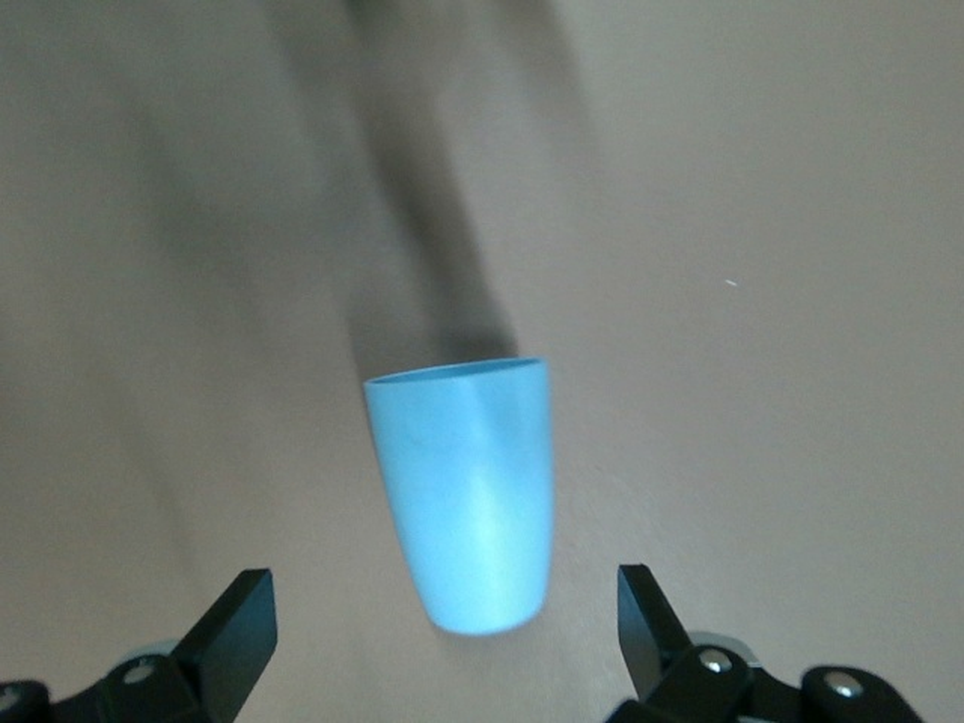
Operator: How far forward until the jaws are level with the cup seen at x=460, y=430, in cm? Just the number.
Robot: 4.9
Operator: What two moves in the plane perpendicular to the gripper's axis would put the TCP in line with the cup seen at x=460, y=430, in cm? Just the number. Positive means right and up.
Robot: [0.2, 3.1]
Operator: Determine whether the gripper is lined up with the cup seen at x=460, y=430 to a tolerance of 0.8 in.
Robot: no
